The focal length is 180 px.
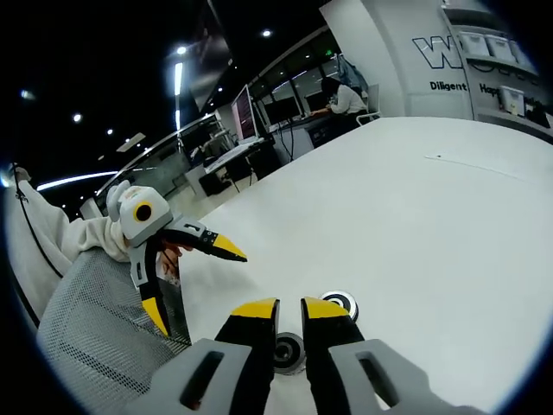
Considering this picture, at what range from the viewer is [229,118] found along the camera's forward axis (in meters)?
4.042

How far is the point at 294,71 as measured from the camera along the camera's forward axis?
3115mm

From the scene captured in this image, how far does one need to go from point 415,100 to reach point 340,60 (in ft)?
5.091

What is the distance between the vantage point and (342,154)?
21.02 inches

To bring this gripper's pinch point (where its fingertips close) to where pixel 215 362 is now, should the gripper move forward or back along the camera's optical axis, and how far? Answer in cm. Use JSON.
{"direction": "back", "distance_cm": 8.0}

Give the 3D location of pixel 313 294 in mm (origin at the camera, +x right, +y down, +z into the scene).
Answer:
(31, 89, 184)

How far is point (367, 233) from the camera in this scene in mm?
226

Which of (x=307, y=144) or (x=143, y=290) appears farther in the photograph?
(x=307, y=144)

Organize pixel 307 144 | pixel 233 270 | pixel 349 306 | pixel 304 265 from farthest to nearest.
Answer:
pixel 307 144 → pixel 233 270 → pixel 304 265 → pixel 349 306

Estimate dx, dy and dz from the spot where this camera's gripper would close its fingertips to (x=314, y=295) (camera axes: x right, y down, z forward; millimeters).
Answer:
(29, 28, 57)

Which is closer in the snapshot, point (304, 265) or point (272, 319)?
point (272, 319)

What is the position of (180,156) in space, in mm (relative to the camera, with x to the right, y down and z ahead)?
(-2726, -1457, 4074)

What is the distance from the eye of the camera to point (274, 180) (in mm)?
559

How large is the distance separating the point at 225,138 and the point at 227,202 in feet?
12.059

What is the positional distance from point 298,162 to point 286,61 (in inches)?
156.49

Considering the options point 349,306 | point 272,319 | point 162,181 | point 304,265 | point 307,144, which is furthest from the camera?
point 162,181

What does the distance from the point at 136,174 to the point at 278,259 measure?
216.37 inches

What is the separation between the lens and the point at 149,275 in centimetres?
17.2

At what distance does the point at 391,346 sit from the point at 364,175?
0.335 meters

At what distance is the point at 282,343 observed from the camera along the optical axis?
128 millimetres

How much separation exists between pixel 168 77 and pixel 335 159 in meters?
3.813

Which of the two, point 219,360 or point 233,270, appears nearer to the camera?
point 219,360

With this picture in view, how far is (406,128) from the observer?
22.17 inches

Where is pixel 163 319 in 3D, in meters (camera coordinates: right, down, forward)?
(-0.131, 0.116, 0.141)

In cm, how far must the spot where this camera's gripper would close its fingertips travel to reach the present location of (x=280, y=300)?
7.8

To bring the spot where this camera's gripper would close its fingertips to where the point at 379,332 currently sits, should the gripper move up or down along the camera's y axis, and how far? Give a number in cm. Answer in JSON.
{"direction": "down", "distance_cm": 4.2}

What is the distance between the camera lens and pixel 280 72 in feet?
10.845
